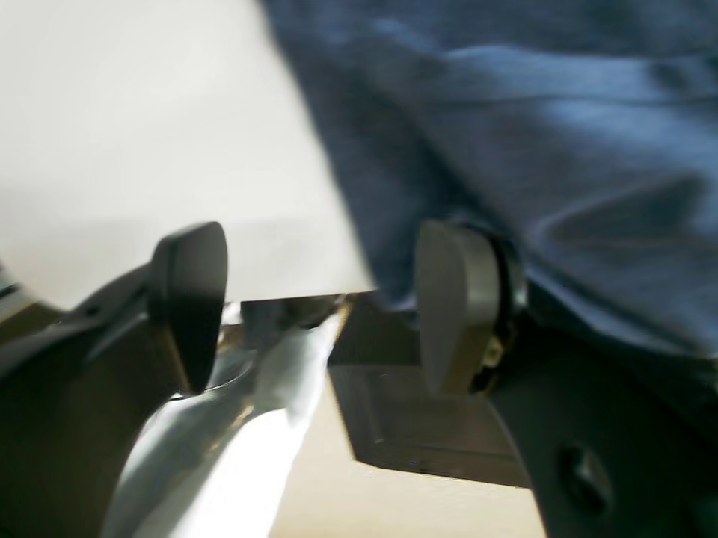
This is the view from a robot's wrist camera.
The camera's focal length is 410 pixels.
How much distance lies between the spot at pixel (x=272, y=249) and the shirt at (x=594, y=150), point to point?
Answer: approximately 0.133 meters
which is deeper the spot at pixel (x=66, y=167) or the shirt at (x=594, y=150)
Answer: the spot at pixel (x=66, y=167)
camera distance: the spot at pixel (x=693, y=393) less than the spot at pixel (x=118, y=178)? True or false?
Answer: true
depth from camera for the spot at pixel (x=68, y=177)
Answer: approximately 0.217 meters
